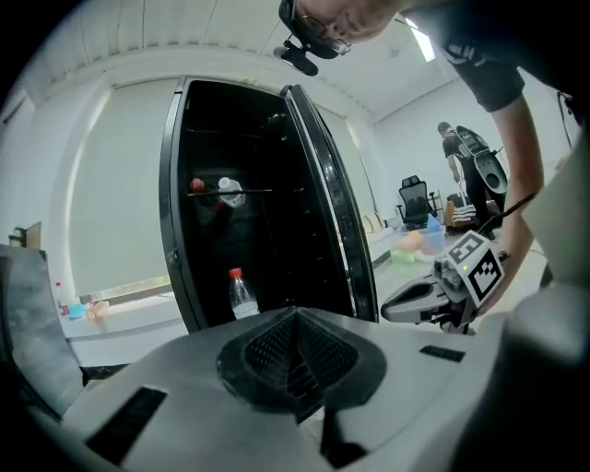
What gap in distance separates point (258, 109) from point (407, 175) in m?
3.25

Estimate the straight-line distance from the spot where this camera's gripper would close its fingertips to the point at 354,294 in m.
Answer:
0.31

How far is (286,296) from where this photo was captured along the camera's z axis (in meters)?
0.59

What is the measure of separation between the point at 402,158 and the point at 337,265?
3432 mm

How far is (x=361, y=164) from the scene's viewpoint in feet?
7.35

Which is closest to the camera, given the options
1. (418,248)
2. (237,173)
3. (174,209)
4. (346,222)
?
(174,209)

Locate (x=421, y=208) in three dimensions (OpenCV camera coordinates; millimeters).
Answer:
(2313, -514, 1978)

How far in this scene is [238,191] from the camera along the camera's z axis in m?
0.33

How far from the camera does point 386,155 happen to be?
2.54 m

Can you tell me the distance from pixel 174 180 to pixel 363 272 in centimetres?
44.6

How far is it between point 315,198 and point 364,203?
2.03 metres

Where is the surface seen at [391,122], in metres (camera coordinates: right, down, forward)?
(2.257, -2.677, 2.284)

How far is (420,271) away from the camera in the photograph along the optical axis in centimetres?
102.6

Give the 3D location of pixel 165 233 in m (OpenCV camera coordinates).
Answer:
(-0.199, -0.005, 0.170)

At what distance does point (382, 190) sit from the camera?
2.14 metres

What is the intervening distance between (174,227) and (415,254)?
182.7 cm

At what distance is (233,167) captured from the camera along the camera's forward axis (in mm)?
528

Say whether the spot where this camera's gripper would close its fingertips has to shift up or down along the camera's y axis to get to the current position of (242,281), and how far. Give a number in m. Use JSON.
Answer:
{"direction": "down", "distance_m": 0.058}

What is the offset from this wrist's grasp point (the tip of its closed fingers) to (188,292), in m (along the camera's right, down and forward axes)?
(-0.167, 0.031, 0.062)

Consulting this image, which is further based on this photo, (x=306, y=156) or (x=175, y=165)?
(x=306, y=156)

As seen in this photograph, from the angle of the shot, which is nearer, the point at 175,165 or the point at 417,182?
the point at 175,165

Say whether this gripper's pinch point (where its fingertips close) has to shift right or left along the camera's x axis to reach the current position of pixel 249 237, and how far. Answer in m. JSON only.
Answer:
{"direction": "left", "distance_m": 0.188}

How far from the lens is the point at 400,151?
90.76 inches

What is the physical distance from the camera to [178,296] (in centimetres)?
16.5

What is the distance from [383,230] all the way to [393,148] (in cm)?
225.9

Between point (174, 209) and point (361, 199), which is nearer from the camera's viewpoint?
point (174, 209)

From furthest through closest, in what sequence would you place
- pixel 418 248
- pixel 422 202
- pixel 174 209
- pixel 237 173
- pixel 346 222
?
pixel 422 202 > pixel 418 248 > pixel 237 173 > pixel 346 222 > pixel 174 209
